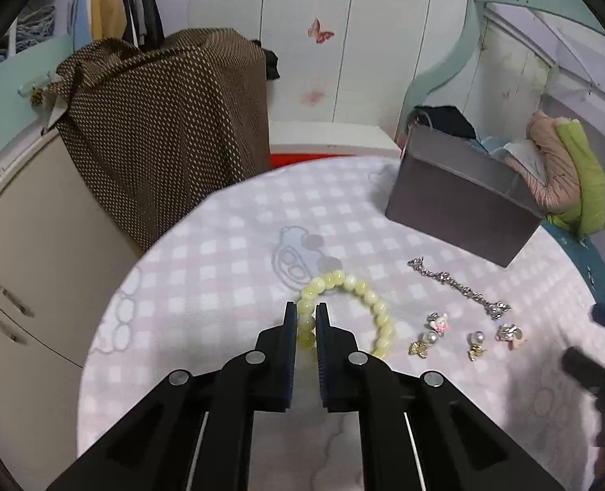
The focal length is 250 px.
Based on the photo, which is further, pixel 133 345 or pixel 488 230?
pixel 488 230

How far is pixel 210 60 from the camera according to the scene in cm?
36.7

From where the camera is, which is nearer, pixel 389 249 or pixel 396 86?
pixel 389 249

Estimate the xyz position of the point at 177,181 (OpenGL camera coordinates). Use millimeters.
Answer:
(-297, 153, -522)

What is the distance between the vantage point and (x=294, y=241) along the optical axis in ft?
0.63

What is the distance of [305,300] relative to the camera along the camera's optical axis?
0.15m

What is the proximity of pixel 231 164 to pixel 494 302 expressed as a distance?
524 millimetres

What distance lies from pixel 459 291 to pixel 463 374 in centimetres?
6.8

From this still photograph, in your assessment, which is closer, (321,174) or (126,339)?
(126,339)

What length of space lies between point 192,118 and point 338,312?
46.8 cm

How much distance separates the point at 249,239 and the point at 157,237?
25.73 inches

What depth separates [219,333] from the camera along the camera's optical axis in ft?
0.46

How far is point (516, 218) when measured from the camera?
0.486ft

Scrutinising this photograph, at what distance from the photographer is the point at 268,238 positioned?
0.19 m

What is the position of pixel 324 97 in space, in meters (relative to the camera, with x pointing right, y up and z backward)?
(0.109, 0.750, -1.094)

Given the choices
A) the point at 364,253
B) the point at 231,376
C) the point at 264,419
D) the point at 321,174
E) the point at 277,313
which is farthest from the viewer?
the point at 321,174

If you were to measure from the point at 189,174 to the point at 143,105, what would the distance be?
0.20 metres

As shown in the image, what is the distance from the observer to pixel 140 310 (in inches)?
5.61

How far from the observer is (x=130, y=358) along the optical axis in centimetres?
11.8

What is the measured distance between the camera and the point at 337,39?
85.1 cm

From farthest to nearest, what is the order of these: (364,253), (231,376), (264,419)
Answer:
(364,253)
(264,419)
(231,376)

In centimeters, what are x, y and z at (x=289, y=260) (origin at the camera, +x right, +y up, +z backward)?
(-0.9, -1.1, -17.9)

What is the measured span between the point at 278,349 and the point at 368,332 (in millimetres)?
83
